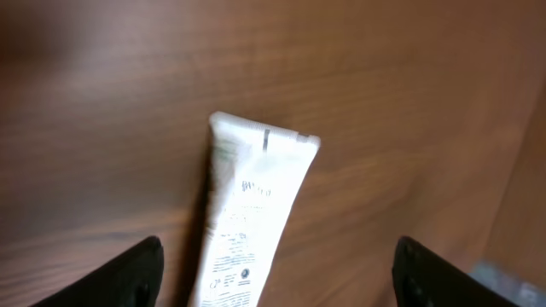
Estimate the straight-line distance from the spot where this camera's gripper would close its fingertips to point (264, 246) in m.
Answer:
0.095

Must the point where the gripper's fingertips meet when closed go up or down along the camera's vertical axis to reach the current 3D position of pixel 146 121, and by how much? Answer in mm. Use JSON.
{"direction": "up", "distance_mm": 51}

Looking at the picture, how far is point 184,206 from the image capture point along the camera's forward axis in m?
0.175

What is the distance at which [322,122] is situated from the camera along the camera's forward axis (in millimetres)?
225

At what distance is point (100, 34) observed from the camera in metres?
0.122

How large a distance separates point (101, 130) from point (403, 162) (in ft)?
1.022

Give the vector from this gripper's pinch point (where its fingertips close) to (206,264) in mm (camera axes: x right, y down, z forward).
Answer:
(-40, 32, 69)

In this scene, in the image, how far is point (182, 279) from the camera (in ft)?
0.629

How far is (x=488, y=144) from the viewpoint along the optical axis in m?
0.512

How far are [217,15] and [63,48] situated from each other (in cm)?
7.4

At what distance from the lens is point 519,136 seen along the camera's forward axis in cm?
62.4

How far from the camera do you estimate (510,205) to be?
2.407 ft

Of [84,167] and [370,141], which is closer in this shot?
[84,167]

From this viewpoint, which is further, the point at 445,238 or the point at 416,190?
the point at 445,238

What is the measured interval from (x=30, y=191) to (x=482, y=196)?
2.430 ft

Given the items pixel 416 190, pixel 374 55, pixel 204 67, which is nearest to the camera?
pixel 204 67

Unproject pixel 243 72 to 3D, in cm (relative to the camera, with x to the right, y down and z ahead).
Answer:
(-1.9, -5.1, 17.0)

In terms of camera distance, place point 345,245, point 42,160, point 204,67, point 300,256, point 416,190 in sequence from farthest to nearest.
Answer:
point 416,190, point 345,245, point 300,256, point 204,67, point 42,160

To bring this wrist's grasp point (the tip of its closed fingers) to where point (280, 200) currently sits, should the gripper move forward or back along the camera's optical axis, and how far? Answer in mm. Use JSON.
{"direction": "forward", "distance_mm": 86}

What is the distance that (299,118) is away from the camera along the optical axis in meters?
0.209

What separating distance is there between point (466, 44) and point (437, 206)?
25.1 cm

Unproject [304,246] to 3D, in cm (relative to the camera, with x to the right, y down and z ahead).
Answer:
(2.9, 8.8, 26.6)

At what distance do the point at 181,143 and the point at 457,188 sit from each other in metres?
0.500

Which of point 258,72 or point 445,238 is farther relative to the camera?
point 445,238

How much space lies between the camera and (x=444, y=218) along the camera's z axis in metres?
0.492

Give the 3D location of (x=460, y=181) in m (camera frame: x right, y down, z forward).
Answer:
(0.324, 0.046, 0.478)

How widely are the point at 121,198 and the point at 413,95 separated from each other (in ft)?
0.944
